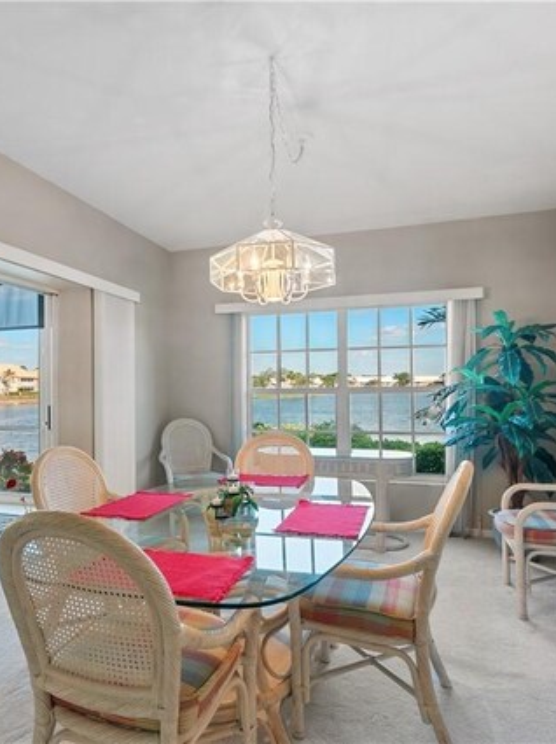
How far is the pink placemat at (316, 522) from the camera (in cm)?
206.6
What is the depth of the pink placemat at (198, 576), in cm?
154.6
